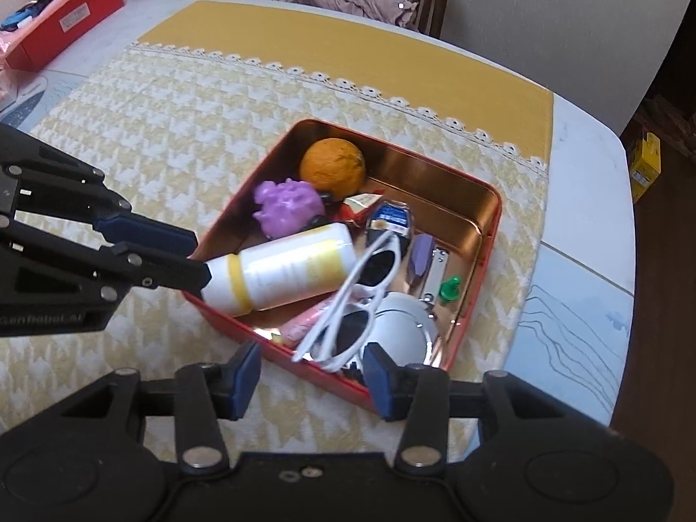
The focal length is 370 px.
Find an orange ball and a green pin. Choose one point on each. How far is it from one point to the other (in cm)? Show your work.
Orange ball: at (331, 164), depth ≈ 28.5 cm
Green pin: at (449, 290), depth ≈ 27.9 cm
Gap in the image plane ≈ 13.6 cm
Depth gap = 28.5 - 27.9 = 0.6 cm
Total distance = √(gap in the image plane² + depth gap²) = √(13.6² + 0.6²) = 13.6 cm
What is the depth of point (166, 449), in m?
0.243
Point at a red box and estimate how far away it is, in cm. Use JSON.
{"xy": [67, 19], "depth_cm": 54.8}
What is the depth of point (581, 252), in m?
0.303
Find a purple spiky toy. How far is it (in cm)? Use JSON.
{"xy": [285, 205], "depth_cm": 27.3}
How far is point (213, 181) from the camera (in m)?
0.359
